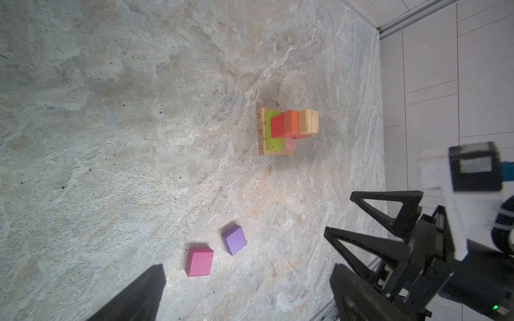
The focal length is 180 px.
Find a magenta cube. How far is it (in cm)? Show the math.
Location: (200, 256)
Edge pixels: (187, 260), (211, 264)
Size in pixels = √((211 - 187)² + (264 - 260)²) = 24 px
True size ≈ 3.3 cm
Depth = focal length · true size / size in pixels = 180 · 3.3 / 24 = 24.8 cm
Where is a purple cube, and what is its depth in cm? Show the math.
Location: (234, 240)
Edge pixels: (230, 228), (238, 251)
Size in pixels = √((238 - 230)² + (251 - 228)²) = 24 px
True size ≈ 3.5 cm
Depth = focal length · true size / size in pixels = 180 · 3.5 / 24 = 26.2 cm
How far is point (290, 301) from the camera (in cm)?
35.6
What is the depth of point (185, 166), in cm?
24.1
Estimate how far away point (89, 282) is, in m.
0.185
